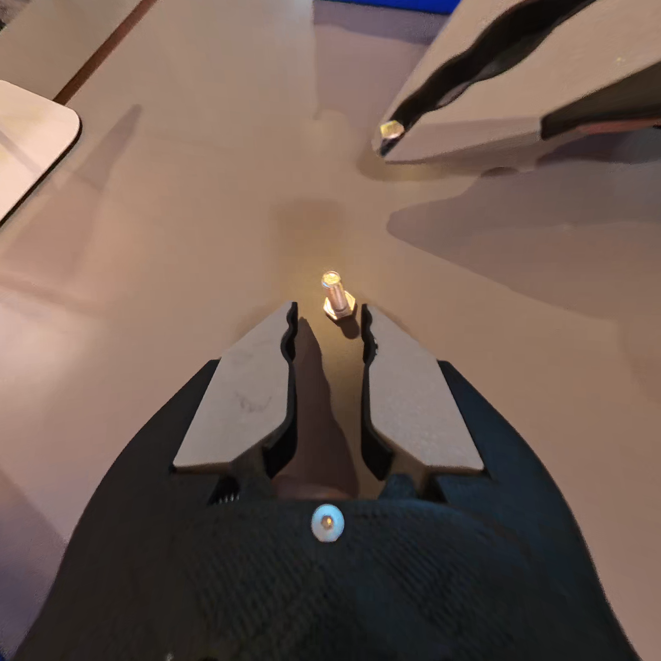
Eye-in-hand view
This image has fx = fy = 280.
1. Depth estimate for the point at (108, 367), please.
About 0.174 m
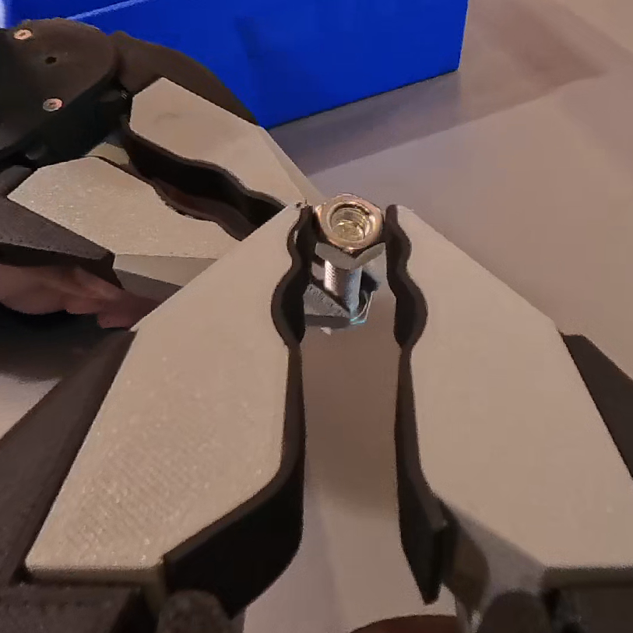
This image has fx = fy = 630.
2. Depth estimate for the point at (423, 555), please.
About 0.076 m
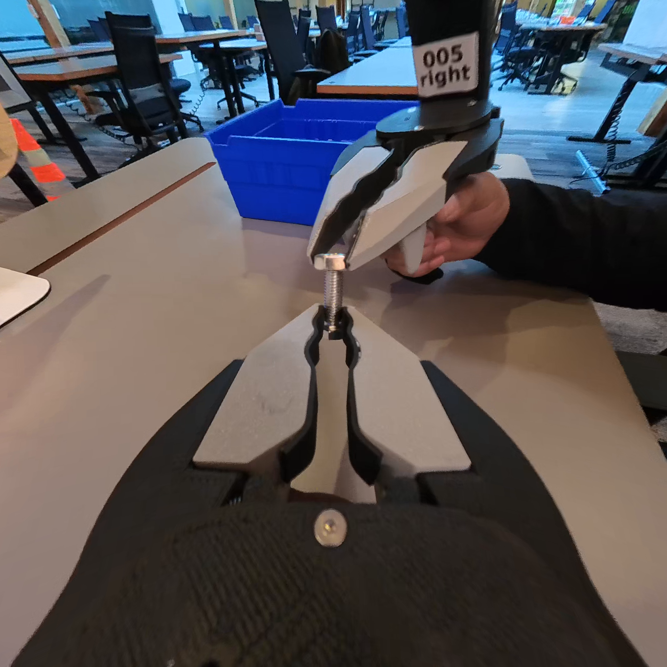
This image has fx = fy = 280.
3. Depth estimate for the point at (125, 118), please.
About 2.164 m
